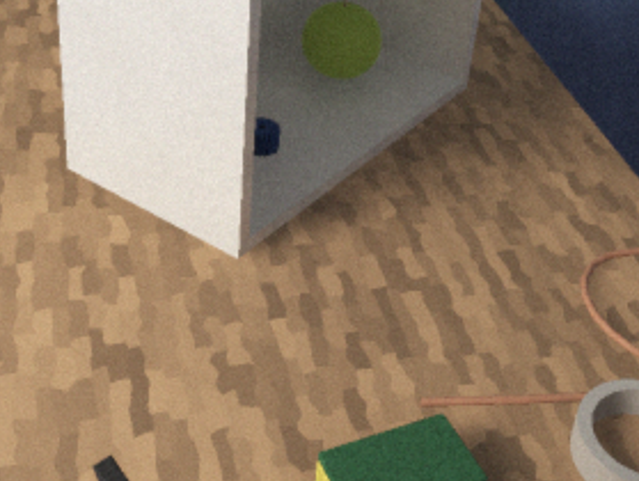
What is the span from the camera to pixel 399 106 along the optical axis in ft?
3.41

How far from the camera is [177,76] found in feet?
2.62

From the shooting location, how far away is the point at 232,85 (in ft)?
2.52

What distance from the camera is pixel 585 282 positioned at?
33.66 inches

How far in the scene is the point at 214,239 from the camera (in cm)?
86.6

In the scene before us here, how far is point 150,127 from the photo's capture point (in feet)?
2.78

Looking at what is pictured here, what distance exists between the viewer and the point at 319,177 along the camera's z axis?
93.4cm

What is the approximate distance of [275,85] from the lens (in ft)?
3.46

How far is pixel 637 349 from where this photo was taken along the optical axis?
2.617 feet

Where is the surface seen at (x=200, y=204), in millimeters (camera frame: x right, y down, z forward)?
(-94, -29, 855)
